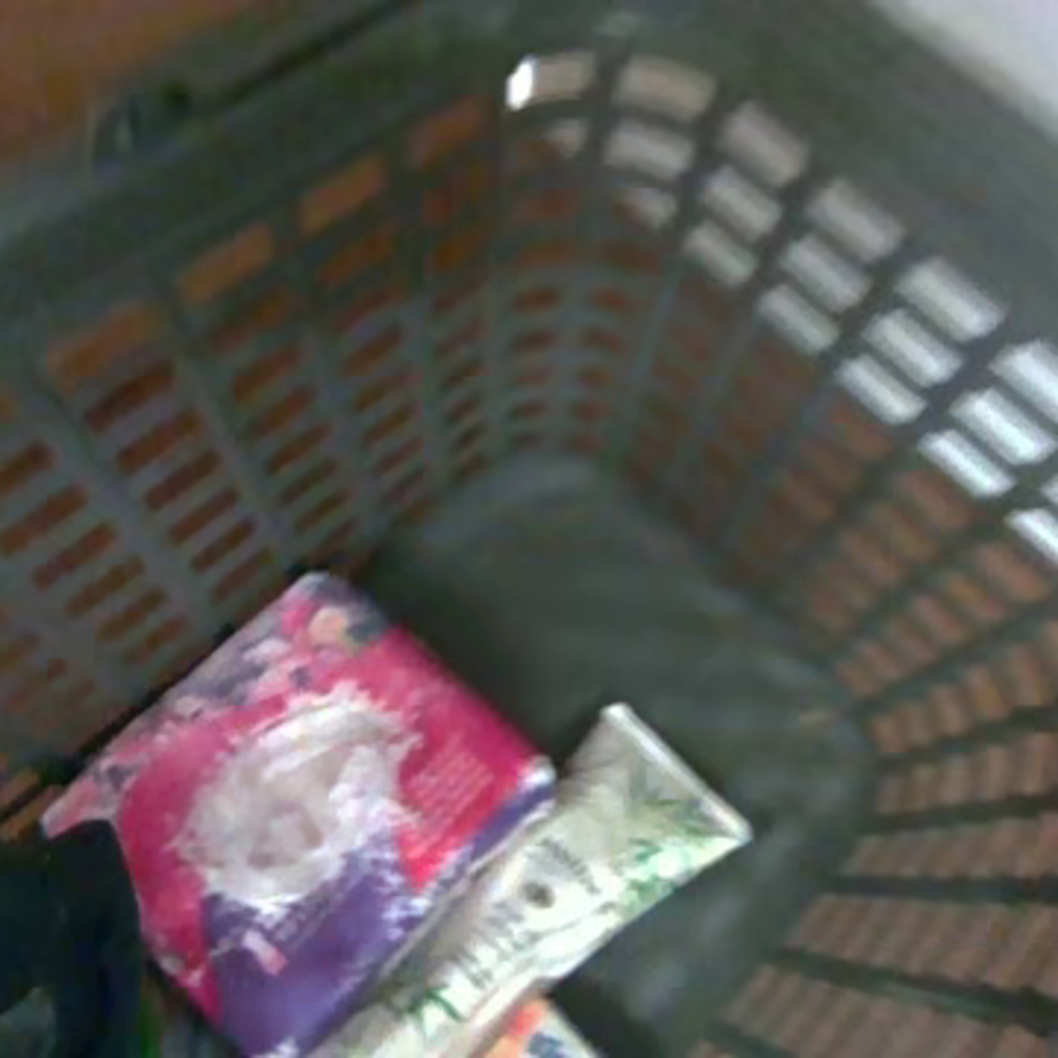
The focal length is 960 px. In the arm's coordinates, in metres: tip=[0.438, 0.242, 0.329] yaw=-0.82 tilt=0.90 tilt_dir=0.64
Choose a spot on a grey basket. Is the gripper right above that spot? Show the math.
Grey basket: at (601, 318)
Where the gripper would land: (506, 940)
Error right in the picture ~ 0.020 m
Error up in the picture ~ 0.211 m
Picture right, in the arm's axes = (cos(yaw), sin(yaw)) = (cos(-0.82), sin(-0.82)) = (0.682, -0.731)
Picture up, in the arm's axes = (-sin(yaw), cos(yaw)) = (0.731, 0.682)
Move = error right * picture right + error up * picture up = 0.020 * (0.682, -0.731) + 0.211 * (0.731, 0.682) = (0.168, 0.129) m
Target = tip + move = (0.438, 0.242) + (0.168, 0.129) = (0.606, 0.371) m
Distance to move = sqrt(0.168**2 + 0.129**2) = 0.212 m
Lined up (within 0.02 m)? 0.212 >= 0.02, so no
